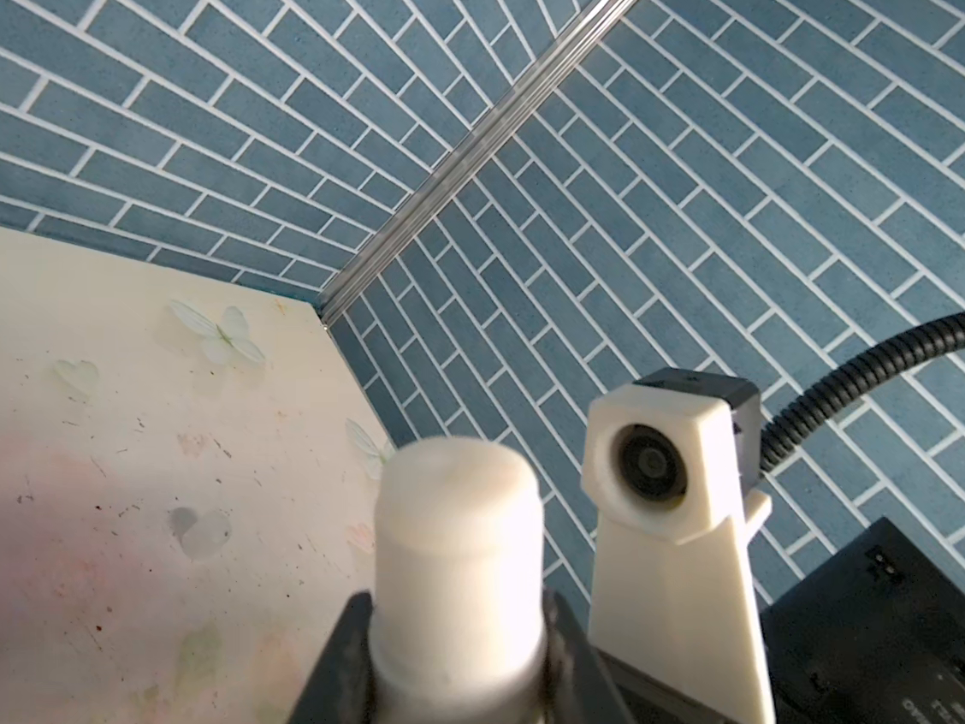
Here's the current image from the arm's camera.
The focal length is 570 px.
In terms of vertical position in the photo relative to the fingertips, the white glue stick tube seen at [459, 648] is further down.
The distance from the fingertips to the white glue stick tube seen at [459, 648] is 0.023 m.
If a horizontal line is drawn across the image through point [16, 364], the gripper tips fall below it.
